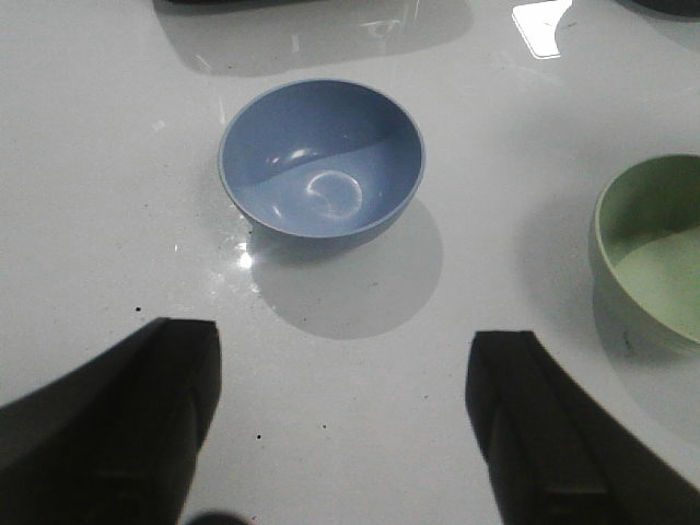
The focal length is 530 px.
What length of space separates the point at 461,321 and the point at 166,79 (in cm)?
32.5

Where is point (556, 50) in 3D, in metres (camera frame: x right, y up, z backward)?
(0.185, 0.169, -0.487)

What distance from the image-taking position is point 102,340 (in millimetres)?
342

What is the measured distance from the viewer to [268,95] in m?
0.38

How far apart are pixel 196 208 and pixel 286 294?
3.94 inches

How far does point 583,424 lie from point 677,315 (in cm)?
31.3

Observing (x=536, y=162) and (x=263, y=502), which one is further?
(x=536, y=162)

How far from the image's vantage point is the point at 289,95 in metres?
0.39

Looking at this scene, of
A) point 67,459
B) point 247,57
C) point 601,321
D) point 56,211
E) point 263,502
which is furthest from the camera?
point 247,57

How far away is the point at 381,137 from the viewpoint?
0.40 m

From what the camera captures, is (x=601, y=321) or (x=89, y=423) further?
(x=601, y=321)

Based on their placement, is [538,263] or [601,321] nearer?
[601,321]

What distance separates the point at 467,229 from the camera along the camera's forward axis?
0.39m

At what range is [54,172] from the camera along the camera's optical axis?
0.41m

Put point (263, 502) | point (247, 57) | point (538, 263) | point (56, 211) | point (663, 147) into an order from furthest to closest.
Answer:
point (247, 57), point (663, 147), point (56, 211), point (538, 263), point (263, 502)

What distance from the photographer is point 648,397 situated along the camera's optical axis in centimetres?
32.2

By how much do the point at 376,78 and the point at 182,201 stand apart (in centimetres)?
20.0

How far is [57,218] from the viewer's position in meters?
0.39

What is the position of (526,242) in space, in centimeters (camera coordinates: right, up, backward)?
(12.4, -0.3, -38.0)

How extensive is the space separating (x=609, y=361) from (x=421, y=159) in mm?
172

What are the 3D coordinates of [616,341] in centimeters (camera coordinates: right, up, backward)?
(16.7, -6.5, -34.0)

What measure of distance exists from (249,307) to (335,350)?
6.4cm

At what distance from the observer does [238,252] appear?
0.38 m
